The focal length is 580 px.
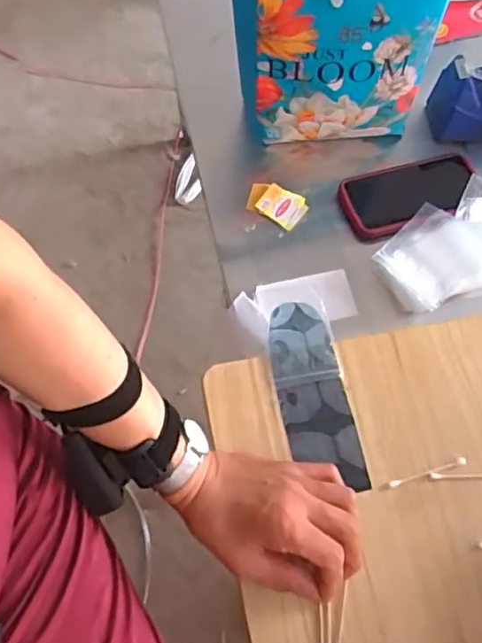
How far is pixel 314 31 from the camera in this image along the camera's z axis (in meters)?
0.591

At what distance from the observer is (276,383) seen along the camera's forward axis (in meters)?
0.568

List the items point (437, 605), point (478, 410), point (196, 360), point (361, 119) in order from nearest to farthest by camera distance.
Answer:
1. point (437, 605)
2. point (478, 410)
3. point (361, 119)
4. point (196, 360)

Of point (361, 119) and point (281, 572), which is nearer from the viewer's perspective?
point (281, 572)

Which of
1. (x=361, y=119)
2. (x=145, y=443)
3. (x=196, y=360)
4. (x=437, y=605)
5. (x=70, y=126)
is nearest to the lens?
(x=145, y=443)

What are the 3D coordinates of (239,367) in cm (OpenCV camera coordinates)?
(-0.3, 4.0, 57.5)

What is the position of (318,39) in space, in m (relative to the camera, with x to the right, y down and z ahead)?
(0.085, -0.309, 0.603)

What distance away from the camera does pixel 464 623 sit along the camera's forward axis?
0.506 metres

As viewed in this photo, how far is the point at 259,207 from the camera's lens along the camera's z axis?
0.717 meters

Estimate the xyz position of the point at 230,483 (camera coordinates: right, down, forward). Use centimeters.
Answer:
(-0.9, 12.4, 49.0)

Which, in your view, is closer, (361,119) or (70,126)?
(361,119)

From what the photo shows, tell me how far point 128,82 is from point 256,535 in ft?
4.408

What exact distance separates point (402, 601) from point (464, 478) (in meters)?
0.114

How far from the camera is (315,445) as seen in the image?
550 mm

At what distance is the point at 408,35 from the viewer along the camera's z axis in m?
0.611

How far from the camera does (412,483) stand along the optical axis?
1.782ft

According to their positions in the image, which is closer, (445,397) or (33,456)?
(33,456)

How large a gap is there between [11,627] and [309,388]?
0.300 meters

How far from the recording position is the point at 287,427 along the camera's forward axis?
557mm

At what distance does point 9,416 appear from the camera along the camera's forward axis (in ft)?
1.565

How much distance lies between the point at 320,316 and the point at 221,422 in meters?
0.145

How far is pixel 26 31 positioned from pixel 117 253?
93.4 cm

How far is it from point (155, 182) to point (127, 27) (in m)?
0.578
